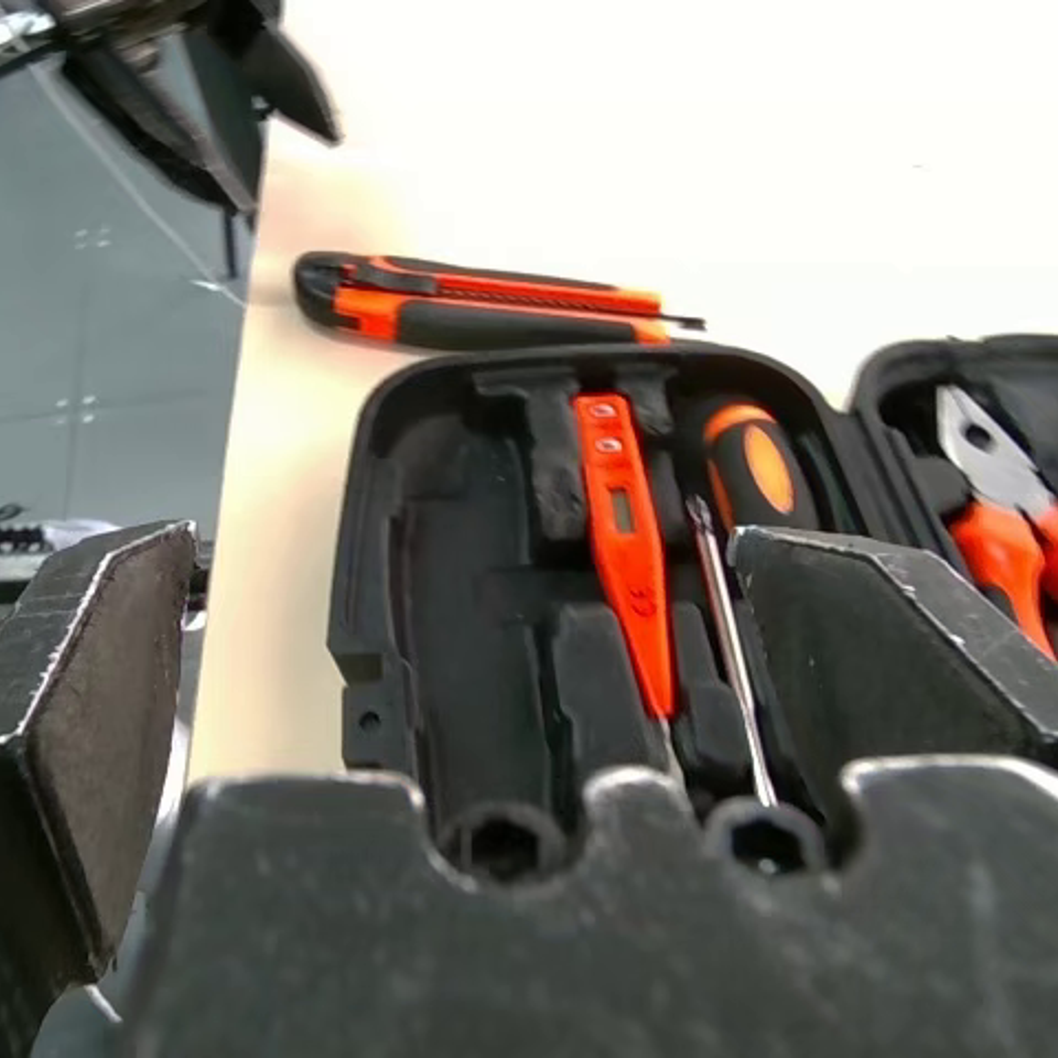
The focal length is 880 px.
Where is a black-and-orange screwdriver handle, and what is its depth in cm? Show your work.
Location: (754, 472)
Endpoints: (711, 474), (795, 457)
Size in pixels = √((795 - 711)² + (474 - 457)²) = 86 px
True size ≈ 2.4 cm
Depth = focal length · true size / size in pixels = 880 · 2.4 / 86 = 24.6 cm
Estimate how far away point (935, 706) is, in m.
0.066
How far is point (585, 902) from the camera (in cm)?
4.5
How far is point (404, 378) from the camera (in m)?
0.264
